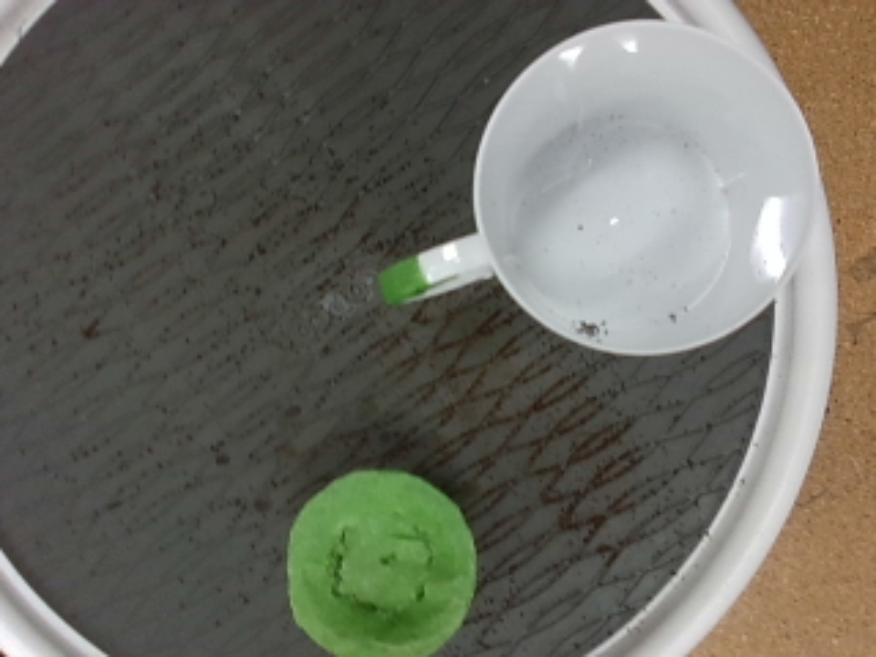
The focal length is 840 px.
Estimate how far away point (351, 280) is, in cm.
26.9
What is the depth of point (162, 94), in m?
0.273
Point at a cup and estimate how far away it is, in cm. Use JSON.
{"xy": [647, 168], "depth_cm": 24.7}
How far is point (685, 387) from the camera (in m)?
0.259
